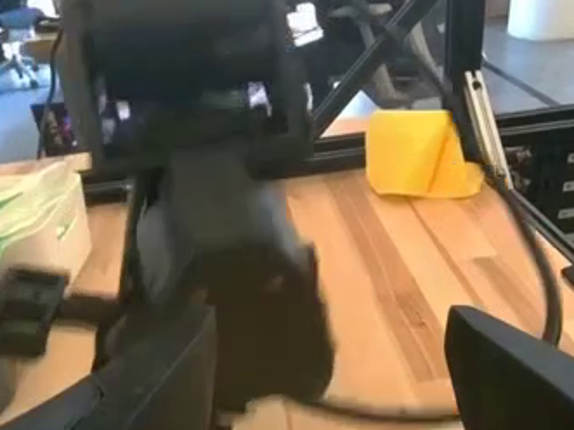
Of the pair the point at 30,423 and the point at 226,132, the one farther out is the point at 226,132.
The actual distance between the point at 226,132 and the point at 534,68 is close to 389.2 cm.
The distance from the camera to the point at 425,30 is 68.1 cm.
